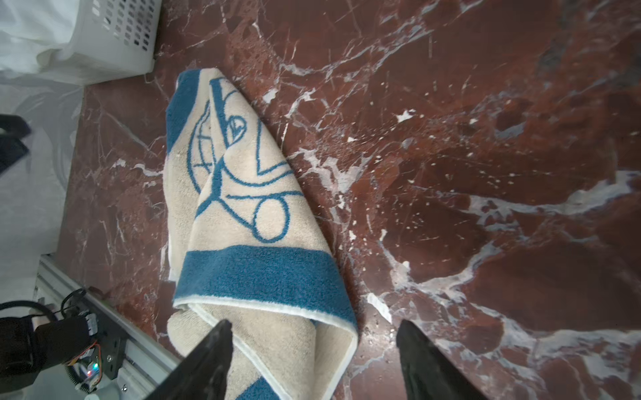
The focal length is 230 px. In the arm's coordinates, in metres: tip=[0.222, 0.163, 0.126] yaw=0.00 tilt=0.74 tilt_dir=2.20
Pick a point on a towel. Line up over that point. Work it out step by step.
Towel: at (252, 264)
Going straight down, the gripper lands at: (374, 276)
Offset right in the image: about -0.096 m
Offset up in the image: about 0.010 m
Image right, in the arm's axes = (cos(yaw), sin(yaw)) = (cos(0.00), sin(0.00)) = (1.000, 0.000)
Image up, in the arm's axes = (-sin(yaw), cos(yaw)) = (0.000, 1.000)
Move = offset right * image right + offset up * image up = -0.096 * (1.000, 0.000) + 0.010 * (0.000, 1.000) = (-0.096, 0.010) m
Target = tip + move = (0.222, 0.163) + (-0.096, 0.010) = (0.126, 0.173) m
Distance to move = sqrt((-0.096)^2 + 0.010^2) = 0.097 m
Lined up before moving (within 0.02 m)? 0.097 >= 0.02, so no
